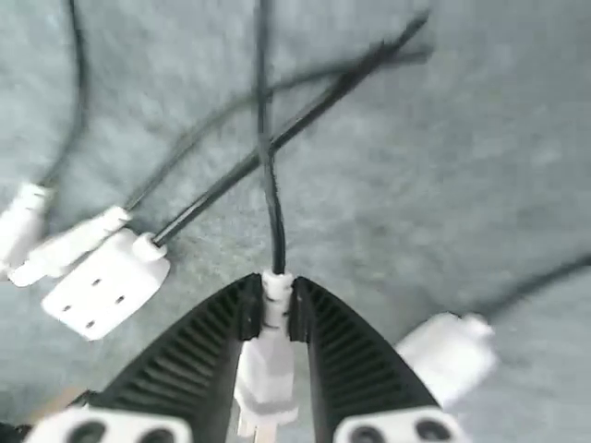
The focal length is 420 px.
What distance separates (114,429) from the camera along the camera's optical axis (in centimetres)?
6.8

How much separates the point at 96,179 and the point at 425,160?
0.419ft

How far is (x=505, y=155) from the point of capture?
150 mm

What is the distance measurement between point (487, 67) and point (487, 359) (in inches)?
4.60

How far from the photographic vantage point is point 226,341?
97 mm

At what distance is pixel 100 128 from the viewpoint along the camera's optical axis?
15.5 cm

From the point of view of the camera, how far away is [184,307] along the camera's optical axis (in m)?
0.196

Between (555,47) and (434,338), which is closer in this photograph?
(555,47)

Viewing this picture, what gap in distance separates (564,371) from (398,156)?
0.140 meters

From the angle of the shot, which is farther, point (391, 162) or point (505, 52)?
point (391, 162)

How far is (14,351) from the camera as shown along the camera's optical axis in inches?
8.51

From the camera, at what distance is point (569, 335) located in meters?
0.189

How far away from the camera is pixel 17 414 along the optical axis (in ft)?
0.793

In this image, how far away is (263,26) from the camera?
0.133m

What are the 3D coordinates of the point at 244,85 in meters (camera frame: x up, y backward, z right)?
(0.047, -0.144, -0.021)

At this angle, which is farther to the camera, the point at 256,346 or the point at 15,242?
the point at 15,242

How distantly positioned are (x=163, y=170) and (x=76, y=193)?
40 millimetres

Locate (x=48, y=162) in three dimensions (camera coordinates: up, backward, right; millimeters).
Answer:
(23, -164, -100)

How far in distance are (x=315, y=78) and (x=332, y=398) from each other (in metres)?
0.101

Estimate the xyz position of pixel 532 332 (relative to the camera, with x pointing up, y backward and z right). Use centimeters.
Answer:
(-5.0, -19.0, 10.3)

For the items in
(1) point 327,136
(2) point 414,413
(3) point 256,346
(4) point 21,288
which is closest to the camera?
(2) point 414,413

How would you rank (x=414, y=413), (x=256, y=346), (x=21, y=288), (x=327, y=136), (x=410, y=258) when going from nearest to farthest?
(x=414, y=413) < (x=256, y=346) < (x=327, y=136) < (x=410, y=258) < (x=21, y=288)
